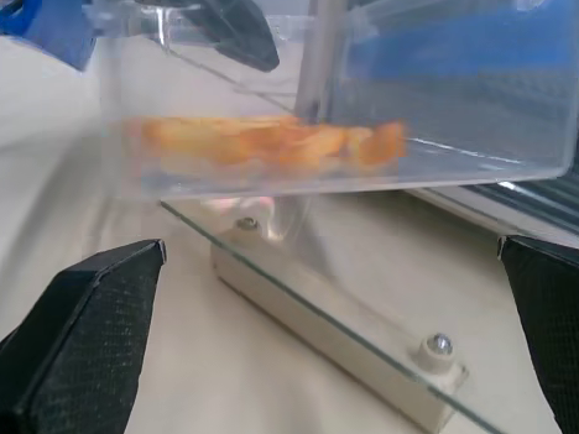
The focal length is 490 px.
Operator: What's the depth to pixel (x=353, y=336)? No need to be exact.
Robot: roughly 0.19 metres
Operator: If you stretched a string from pixel (x=353, y=336) straight to pixel (x=363, y=317), how long would it be? No need to be exact.
Robot: roughly 0.01 metres
Operator: Estimate the distance between the camera and pixel (x=363, y=317). No need to be exact.
Robot: roughly 0.19 metres
Operator: Depth estimate for pixel (x=142, y=267), please. No need to be exact.
Robot: roughly 0.09 metres
Operator: For pixel (x=390, y=416) and pixel (x=34, y=320), which is farther from the camera?
Robot: pixel (x=390, y=416)
Operator: At what distance from the camera does pixel (x=107, y=239) appear? No need to be exact.
Robot: roughly 0.28 metres
Operator: Tell me the distance between the camera and pixel (x=558, y=204). No need to be exact.
Robot: roughly 0.29 metres
